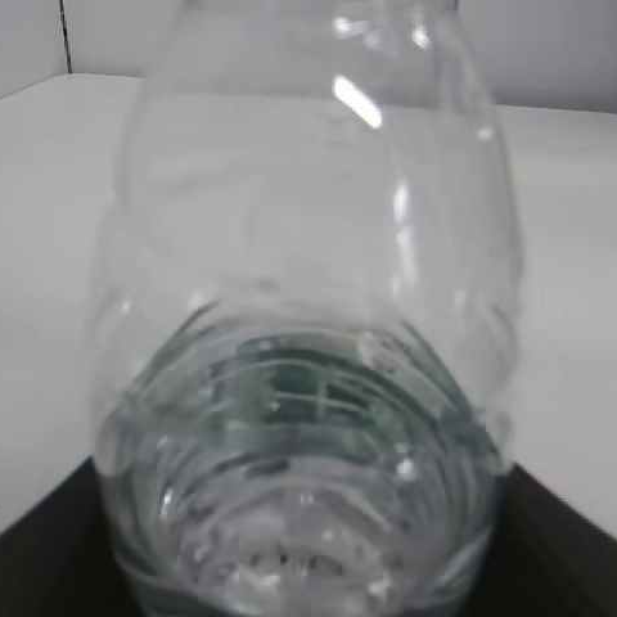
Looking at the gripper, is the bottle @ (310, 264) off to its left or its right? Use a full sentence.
Aligning the TCP with the bottle @ (310, 264) requires a shift to the right.
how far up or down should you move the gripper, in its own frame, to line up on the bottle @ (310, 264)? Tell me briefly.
Move the gripper 32mm down.
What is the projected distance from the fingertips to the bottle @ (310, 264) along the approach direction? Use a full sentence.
The approach depth from the fingertips to the bottle @ (310, 264) is about 215mm.
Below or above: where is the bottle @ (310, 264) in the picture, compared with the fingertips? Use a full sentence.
The bottle @ (310, 264) appears above the fingertips in the picture.
